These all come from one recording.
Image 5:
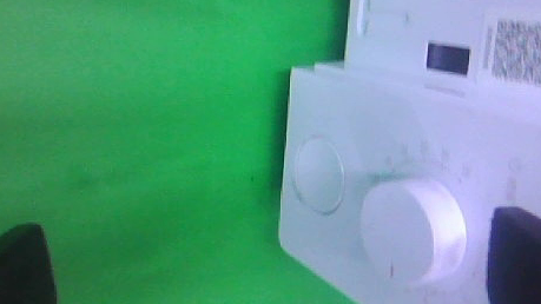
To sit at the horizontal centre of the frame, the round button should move left.
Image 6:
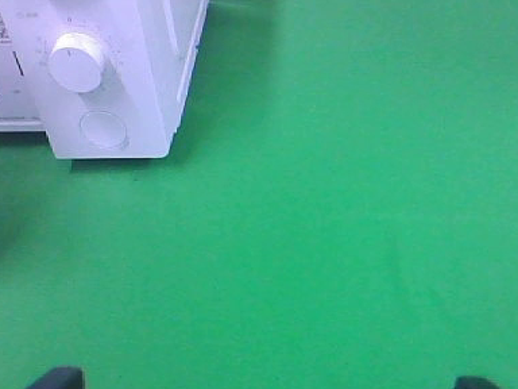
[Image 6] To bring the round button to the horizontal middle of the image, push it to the right.
